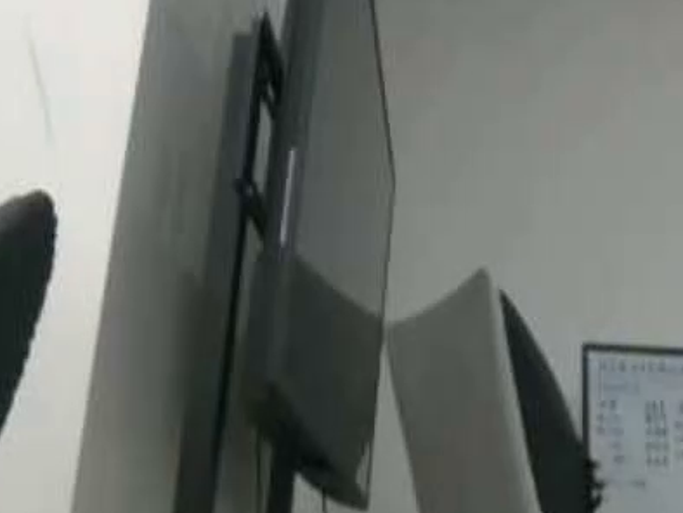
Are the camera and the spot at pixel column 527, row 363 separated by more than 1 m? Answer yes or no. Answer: yes
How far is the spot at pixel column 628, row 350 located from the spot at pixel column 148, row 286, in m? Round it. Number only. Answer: 2.1
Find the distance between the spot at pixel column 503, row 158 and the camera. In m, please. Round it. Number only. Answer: 3.0
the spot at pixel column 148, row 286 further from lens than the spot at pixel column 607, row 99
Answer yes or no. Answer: no
